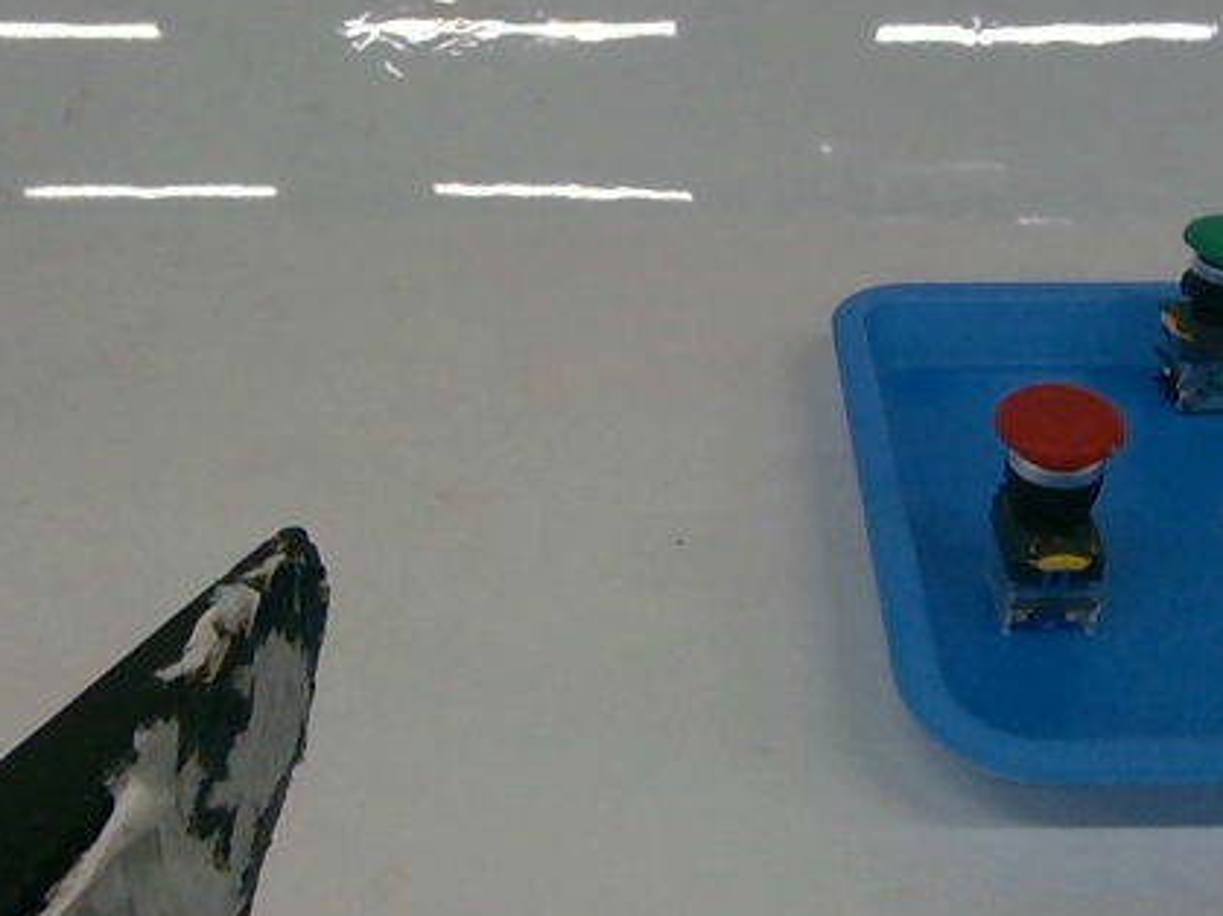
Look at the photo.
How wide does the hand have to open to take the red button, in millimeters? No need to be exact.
38
